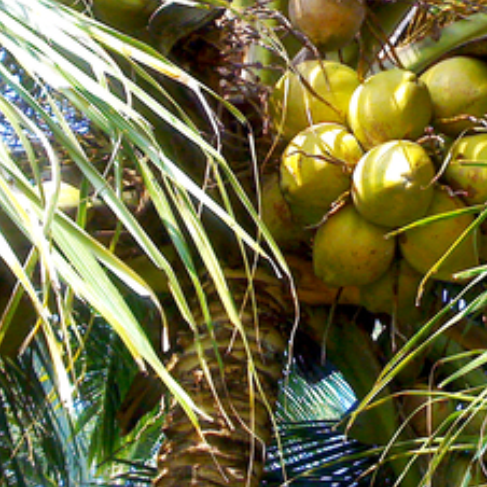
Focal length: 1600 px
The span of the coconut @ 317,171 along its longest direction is 0.23 metres.
